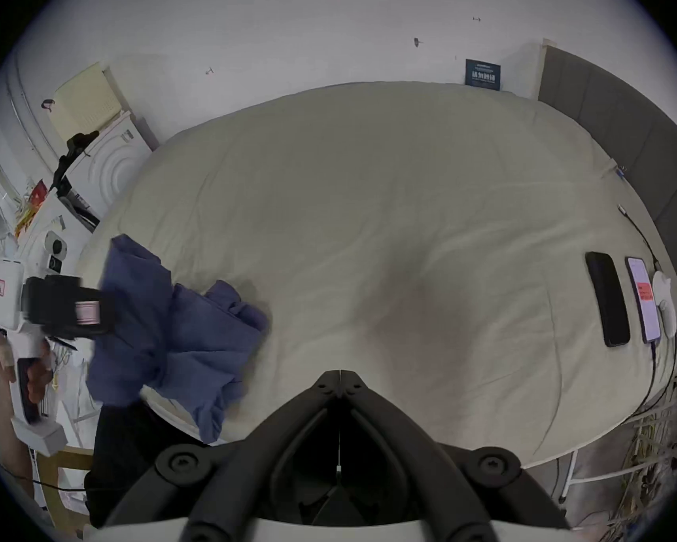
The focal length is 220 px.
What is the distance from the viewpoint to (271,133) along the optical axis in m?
0.533

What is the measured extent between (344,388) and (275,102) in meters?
1.066

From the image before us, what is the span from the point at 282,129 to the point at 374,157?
32.1cm

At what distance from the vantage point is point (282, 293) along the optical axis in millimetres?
267

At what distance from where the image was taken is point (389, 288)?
246mm

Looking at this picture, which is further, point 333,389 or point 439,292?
point 439,292

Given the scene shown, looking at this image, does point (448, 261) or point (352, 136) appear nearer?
point (448, 261)

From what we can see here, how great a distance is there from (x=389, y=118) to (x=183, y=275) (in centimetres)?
56.1

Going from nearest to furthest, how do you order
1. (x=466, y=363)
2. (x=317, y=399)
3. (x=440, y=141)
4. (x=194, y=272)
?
(x=317, y=399) < (x=466, y=363) < (x=194, y=272) < (x=440, y=141)

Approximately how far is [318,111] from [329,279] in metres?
0.584

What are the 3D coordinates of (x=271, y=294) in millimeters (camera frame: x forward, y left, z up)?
(269, 82, -29)

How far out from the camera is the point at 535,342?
17.7 cm

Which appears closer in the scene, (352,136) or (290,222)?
(290,222)

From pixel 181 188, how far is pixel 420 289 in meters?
0.617

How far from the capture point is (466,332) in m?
0.204

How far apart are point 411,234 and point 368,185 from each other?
0.117 m

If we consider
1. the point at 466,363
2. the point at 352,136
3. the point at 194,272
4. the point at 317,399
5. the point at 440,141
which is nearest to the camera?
the point at 317,399

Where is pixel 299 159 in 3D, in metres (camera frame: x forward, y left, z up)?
(0.416, 0.079, 0.226)

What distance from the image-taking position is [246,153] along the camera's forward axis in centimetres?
49.1

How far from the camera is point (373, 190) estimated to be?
1.076 feet

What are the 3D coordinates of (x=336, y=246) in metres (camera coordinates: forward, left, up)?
(0.287, 0.002, 0.032)

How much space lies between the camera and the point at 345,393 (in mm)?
82

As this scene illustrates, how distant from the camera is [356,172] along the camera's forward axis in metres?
0.359
